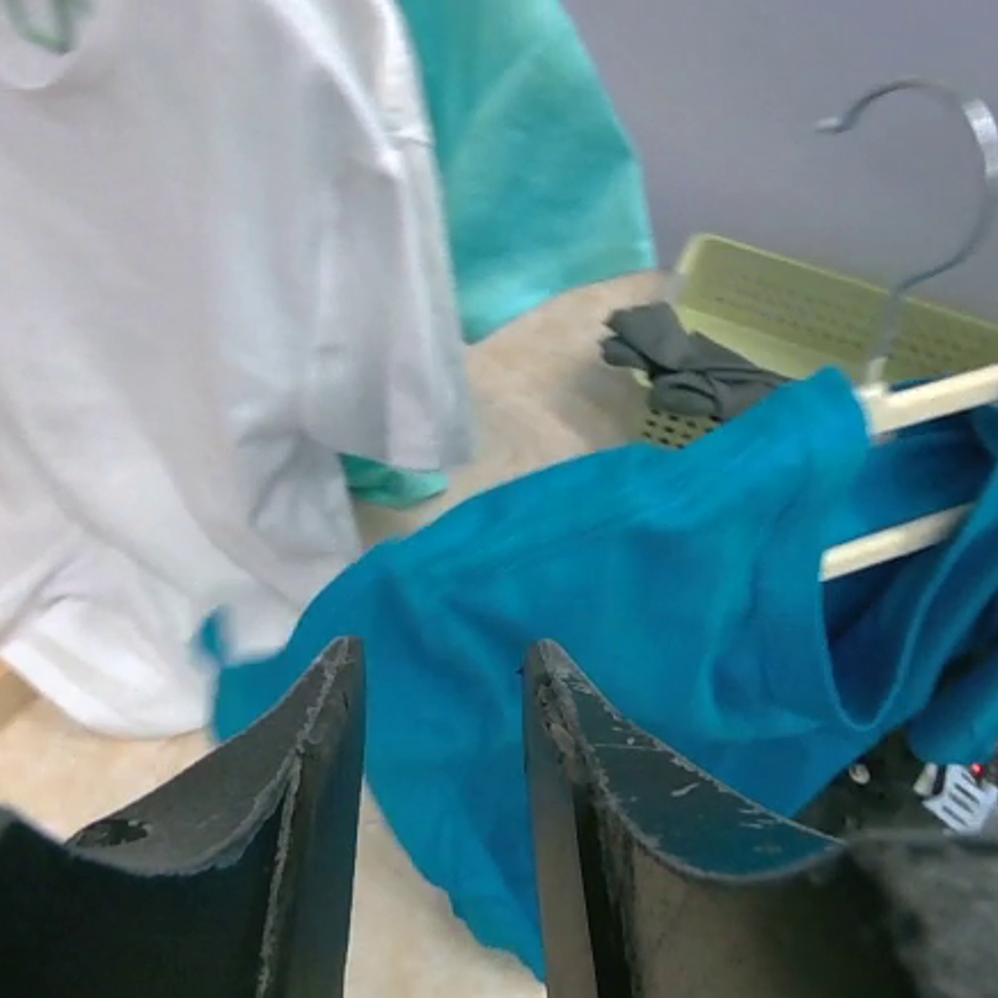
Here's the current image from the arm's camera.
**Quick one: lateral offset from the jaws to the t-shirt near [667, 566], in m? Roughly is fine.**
Best guess: 0.06 m right.

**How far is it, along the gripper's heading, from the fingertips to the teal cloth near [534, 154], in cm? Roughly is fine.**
Approx. 35 cm.

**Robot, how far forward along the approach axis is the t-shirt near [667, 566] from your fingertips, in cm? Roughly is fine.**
7 cm or so.

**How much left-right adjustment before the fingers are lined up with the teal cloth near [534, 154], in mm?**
About 41 mm right, I think.

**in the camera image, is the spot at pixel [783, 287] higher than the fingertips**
Yes.

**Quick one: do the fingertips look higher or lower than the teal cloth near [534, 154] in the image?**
The fingertips are lower in the image.

